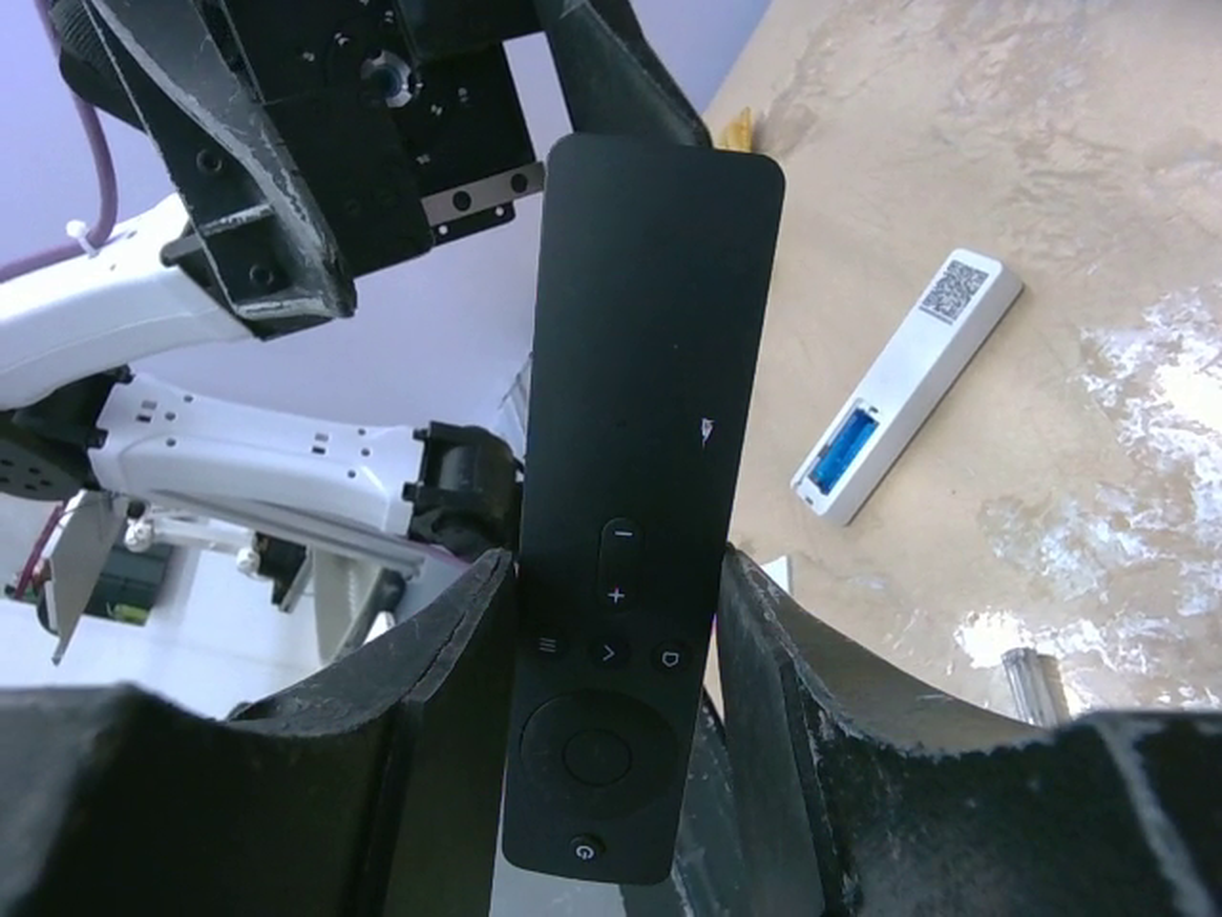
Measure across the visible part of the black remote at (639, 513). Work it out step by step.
Actual span ≈ 3.7 cm
Edge pixels: (523, 498), (728, 525)
Apparent span = √((728 − 523)² + (525 − 498)²) = 207 px
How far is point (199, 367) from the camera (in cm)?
73.8
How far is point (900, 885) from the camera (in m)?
0.059
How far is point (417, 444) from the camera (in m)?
0.517
